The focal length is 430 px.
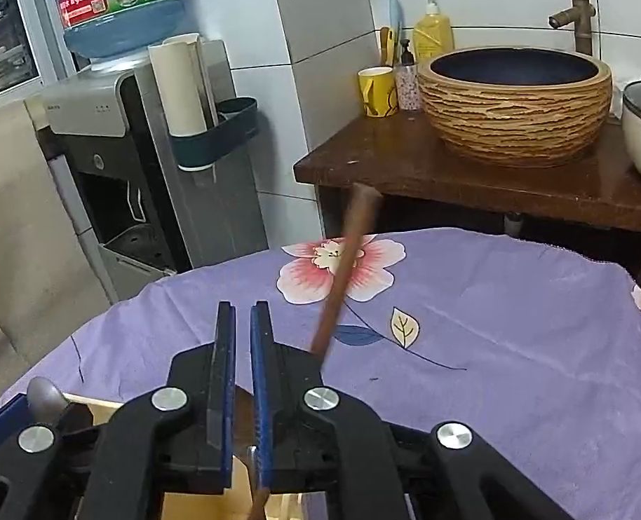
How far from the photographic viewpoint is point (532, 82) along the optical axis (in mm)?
783

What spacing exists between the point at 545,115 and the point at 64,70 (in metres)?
1.01

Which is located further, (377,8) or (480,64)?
(377,8)

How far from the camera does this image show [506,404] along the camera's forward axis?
1.073 feet

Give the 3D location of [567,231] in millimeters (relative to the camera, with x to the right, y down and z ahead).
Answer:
(440, -34, 675)

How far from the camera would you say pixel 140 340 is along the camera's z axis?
438 mm

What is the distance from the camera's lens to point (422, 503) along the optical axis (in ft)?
0.24

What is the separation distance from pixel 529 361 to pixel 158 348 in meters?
0.37

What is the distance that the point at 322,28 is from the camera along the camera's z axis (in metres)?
0.81

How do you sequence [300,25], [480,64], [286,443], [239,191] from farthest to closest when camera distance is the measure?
[239,191] → [480,64] → [300,25] → [286,443]

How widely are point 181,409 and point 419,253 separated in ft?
1.52

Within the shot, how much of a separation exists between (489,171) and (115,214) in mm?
820

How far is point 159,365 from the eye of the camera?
1.346ft

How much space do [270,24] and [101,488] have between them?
0.81 metres

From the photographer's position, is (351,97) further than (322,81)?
Yes

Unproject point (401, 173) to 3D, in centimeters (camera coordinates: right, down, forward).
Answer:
(13.9, -14.2, 71.1)

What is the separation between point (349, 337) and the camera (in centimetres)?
42.4

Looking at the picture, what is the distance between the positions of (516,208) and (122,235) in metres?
0.88

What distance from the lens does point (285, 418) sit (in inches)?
3.21

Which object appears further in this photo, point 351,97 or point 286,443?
point 351,97

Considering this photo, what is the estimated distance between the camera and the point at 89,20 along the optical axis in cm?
61.1

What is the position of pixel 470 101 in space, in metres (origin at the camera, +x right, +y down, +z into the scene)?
(0.238, -0.231, 0.601)

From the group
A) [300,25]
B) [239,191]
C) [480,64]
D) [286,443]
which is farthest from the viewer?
[239,191]
